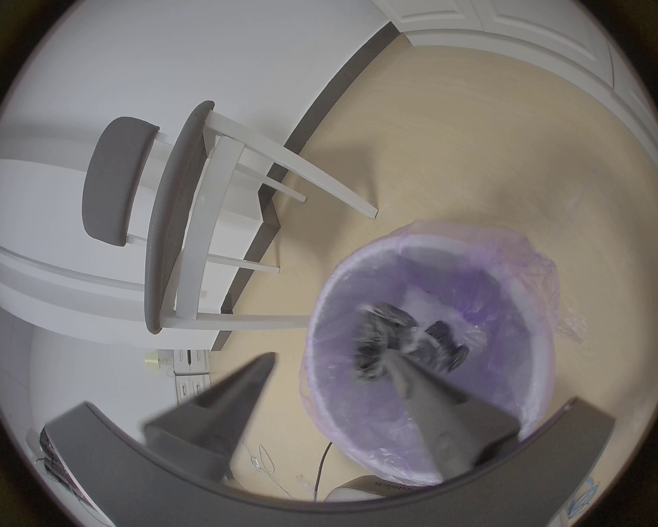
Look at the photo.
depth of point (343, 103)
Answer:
About 66.1 centimeters.
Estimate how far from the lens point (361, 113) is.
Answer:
About 56.2 centimeters.
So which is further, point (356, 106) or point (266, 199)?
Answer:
Point (266, 199).
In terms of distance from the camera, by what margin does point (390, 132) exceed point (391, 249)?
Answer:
About 30.5 centimeters.
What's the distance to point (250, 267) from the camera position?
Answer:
About 67.9 centimeters.
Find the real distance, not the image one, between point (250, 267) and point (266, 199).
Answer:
About 45.4 centimeters.
